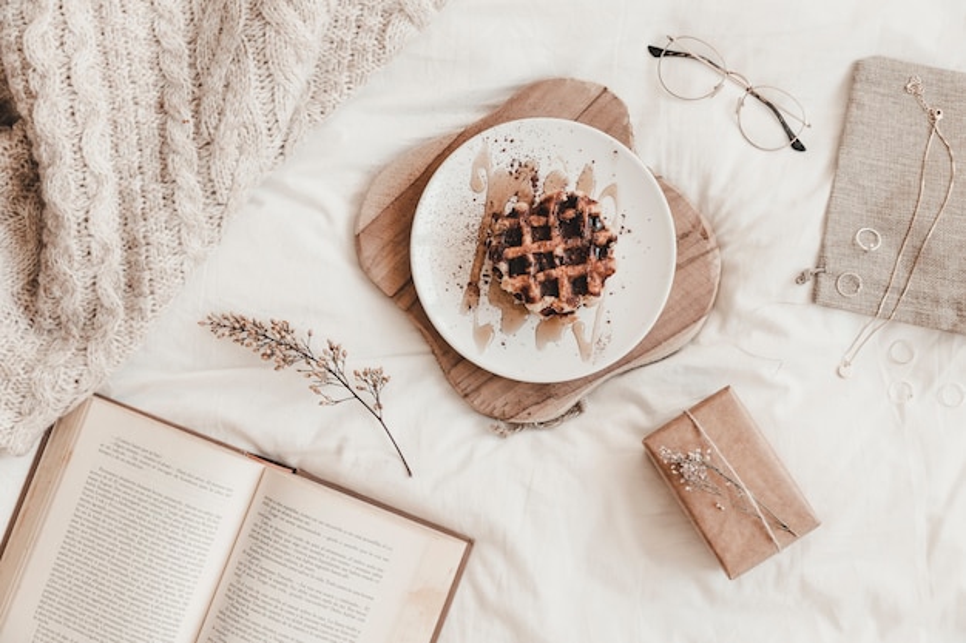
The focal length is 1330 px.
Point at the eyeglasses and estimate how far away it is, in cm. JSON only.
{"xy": [709, 79], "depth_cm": 103.9}
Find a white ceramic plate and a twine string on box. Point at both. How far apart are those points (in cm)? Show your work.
White ceramic plate: pixel (506, 319), depth ≈ 101.9 cm
Twine string on box: pixel (741, 486), depth ≈ 97.6 cm
Offset in the image plane ≈ 21.0 cm
Depth offset = 101.9 - 97.6 = 4.3 cm
Straight-line distance = sqrt(offset in the image plane^2 + depth offset^2) = sqrt(21.0^2 + 4.3^2) = 21.4 cm
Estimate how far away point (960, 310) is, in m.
1.015
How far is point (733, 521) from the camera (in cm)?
98.0
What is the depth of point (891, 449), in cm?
101.2
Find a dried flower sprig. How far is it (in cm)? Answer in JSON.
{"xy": [310, 363], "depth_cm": 102.4}
